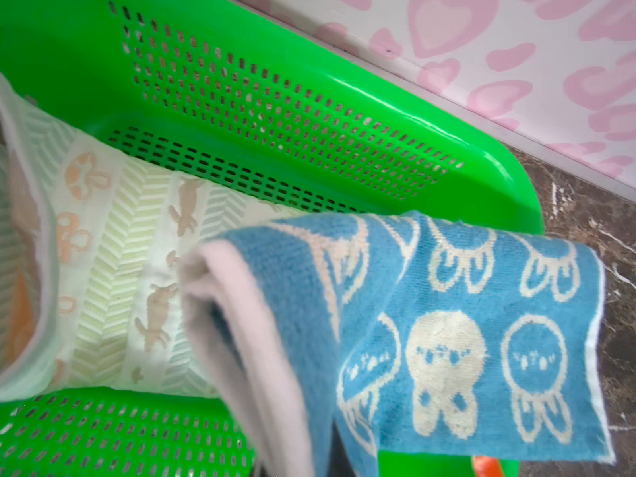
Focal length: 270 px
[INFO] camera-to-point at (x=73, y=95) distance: 17.1 centimeters
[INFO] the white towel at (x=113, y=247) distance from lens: 16.9 centimeters
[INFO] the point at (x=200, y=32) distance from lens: 14.5 centimeters
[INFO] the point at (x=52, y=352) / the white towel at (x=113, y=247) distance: 6.3 centimeters
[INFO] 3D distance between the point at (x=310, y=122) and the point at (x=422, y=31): 16.5 centimeters
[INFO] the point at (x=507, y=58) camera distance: 27.5 centimeters
